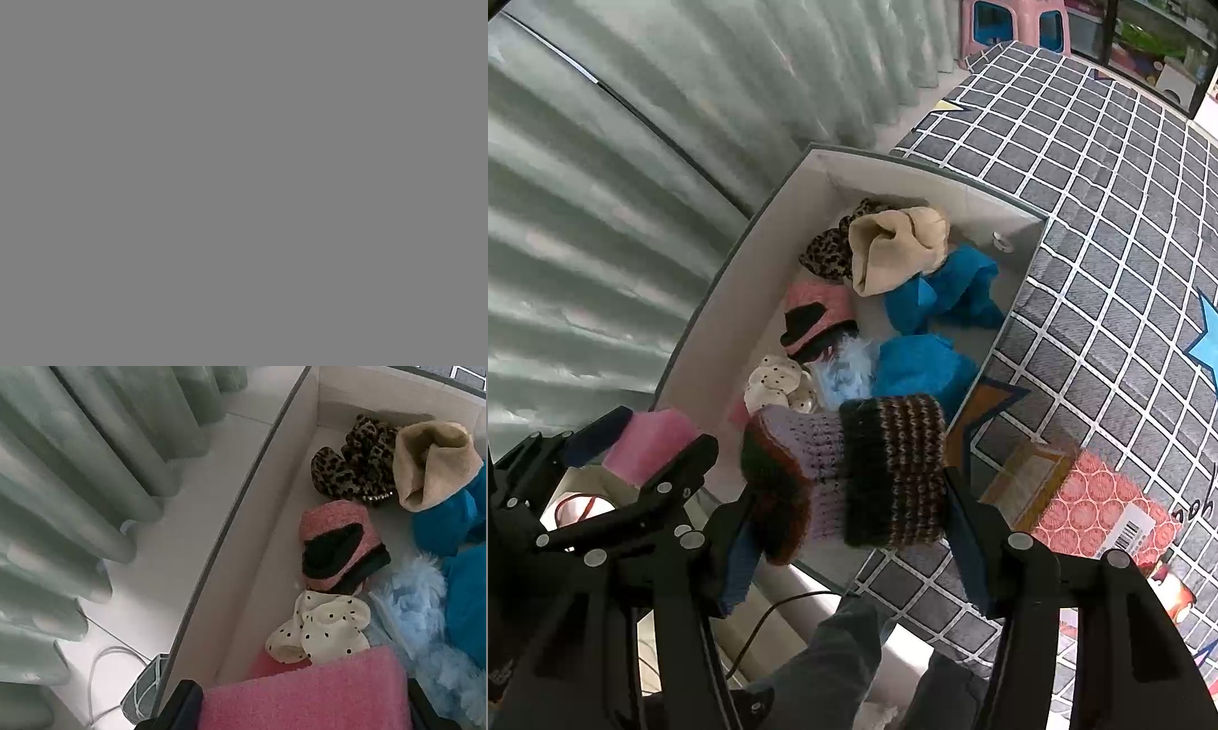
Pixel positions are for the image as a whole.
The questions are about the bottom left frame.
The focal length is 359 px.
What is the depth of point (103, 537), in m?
0.75
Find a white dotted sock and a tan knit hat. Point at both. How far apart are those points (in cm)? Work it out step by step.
White dotted sock: at (318, 632), depth ≈ 19.2 cm
Tan knit hat: at (428, 466), depth ≈ 20.6 cm
Difference across the image ≈ 12.5 cm
Depth difference = 20.6 − 19.2 = 1.4 cm
Distance = √(difference across the image² + depth difference²) = √(12.5² + 1.4²) = 12.6 cm
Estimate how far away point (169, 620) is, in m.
0.83
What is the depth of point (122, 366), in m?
0.55
